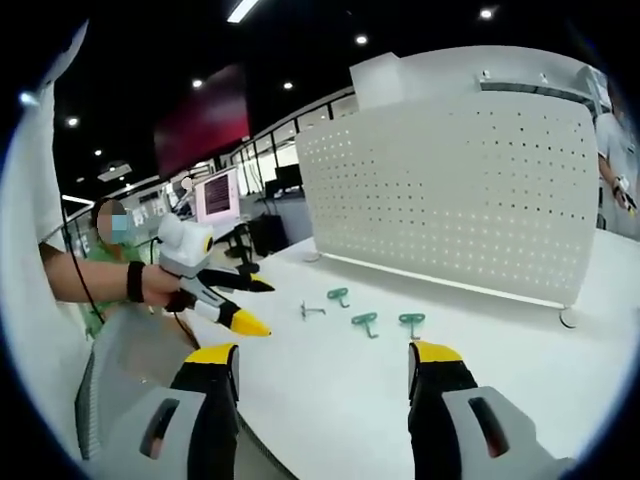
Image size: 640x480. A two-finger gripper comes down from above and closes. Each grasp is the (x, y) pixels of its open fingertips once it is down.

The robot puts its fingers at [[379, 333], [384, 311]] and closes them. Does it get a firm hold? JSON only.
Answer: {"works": false, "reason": "slips"}

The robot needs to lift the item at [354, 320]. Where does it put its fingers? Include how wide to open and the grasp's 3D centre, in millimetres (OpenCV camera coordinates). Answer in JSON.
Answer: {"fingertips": [[361, 332], [366, 311]], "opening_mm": 55, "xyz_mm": [70, 127, 343]}

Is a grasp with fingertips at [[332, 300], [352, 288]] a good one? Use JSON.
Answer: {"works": false, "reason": "slips"}

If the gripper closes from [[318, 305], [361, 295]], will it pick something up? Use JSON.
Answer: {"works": false, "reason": "misses"}

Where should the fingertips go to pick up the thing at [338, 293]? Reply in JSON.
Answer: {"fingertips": [[317, 301], [357, 290]]}

